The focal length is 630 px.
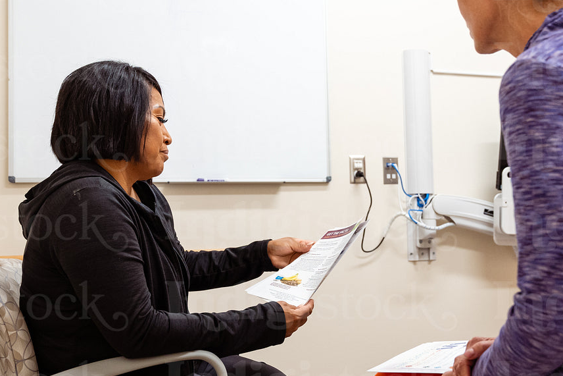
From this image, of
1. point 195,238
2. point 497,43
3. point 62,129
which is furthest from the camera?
point 195,238

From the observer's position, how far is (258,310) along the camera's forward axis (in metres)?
1.31

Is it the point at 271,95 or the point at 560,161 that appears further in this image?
the point at 271,95

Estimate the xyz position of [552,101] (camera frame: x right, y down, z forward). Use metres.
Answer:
(0.34, -0.11, 0.77)

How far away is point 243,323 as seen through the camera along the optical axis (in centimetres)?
129

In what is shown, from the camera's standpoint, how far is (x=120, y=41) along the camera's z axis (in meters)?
2.47

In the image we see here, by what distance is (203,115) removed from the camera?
2.54 metres

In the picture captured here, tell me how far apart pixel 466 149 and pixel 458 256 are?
18.8 inches

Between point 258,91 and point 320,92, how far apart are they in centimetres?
27

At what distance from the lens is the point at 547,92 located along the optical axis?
0.77 meters

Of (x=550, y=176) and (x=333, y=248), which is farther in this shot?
(x=333, y=248)

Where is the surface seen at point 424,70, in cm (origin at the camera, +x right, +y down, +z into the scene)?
(62, -51, 272)

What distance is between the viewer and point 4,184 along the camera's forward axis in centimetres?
237

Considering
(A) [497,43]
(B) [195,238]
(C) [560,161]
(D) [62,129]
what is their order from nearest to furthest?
(C) [560,161] < (A) [497,43] < (D) [62,129] < (B) [195,238]

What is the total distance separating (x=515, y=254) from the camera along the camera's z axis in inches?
113

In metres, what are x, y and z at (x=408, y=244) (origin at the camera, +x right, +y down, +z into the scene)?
(0.55, 0.25, 2.71)

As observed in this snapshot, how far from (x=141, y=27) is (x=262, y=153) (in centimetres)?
68

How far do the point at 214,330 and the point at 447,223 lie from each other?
167 centimetres

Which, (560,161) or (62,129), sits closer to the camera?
(560,161)

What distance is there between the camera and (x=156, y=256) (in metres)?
1.35

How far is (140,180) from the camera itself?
1.62m

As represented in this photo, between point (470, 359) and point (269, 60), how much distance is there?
6.21ft

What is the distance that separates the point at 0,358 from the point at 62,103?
54 cm
